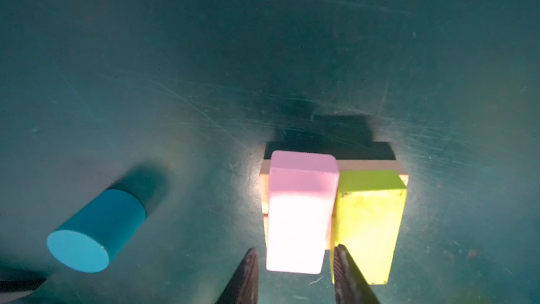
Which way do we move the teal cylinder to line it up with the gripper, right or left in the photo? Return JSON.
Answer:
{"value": "right"}
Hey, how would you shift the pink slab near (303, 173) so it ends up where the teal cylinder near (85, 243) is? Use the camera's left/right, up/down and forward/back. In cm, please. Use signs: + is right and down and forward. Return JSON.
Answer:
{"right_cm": -11.0, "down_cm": 3.5, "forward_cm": 1.7}
